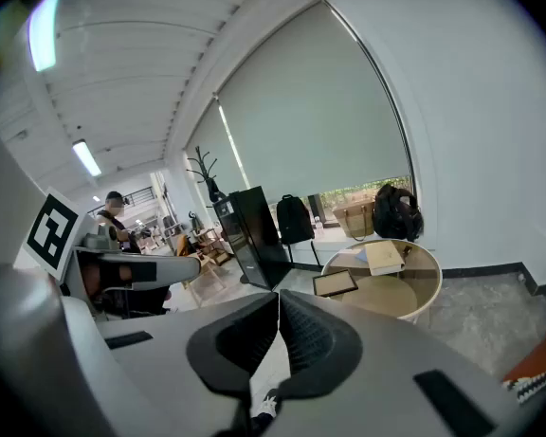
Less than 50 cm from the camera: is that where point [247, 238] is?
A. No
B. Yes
A
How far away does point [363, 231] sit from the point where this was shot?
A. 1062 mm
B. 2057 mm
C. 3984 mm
A
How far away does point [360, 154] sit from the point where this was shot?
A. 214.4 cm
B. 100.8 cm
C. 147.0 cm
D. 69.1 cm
B
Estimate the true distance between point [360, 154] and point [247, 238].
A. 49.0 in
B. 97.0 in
A
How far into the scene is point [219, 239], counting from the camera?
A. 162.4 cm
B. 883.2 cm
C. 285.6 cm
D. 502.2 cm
C
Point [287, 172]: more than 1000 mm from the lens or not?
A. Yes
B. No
A
